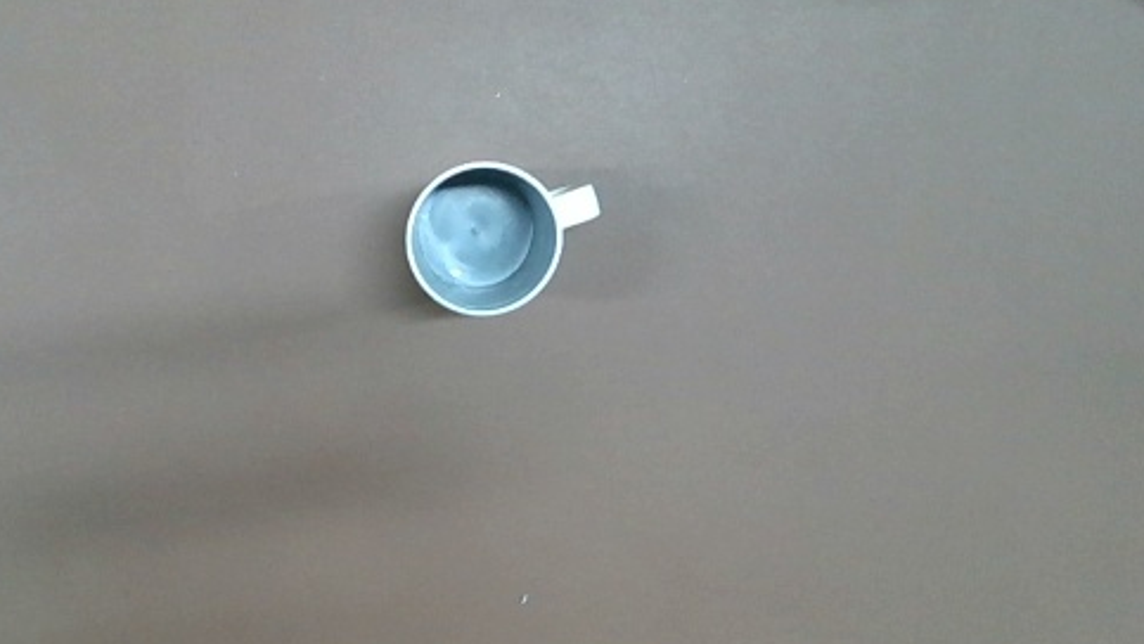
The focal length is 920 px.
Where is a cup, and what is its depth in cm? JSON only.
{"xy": [489, 226], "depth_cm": 57.9}
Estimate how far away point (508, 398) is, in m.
0.606
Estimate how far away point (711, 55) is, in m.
0.559
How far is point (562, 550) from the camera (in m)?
0.628
